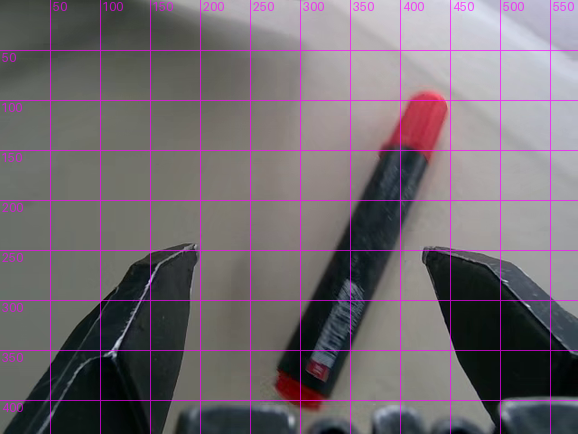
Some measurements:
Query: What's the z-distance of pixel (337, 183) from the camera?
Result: Roughly 15.2 cm.
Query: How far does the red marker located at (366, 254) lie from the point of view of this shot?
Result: Roughly 12.9 cm.
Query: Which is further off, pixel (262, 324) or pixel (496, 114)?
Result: Pixel (496, 114).
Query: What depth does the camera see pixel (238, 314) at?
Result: Roughly 12.1 cm.
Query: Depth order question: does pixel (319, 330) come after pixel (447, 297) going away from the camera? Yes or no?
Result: Yes.
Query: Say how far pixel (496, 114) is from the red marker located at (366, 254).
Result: Roughly 11.8 cm.
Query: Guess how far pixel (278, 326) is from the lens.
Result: Roughly 12.2 cm.
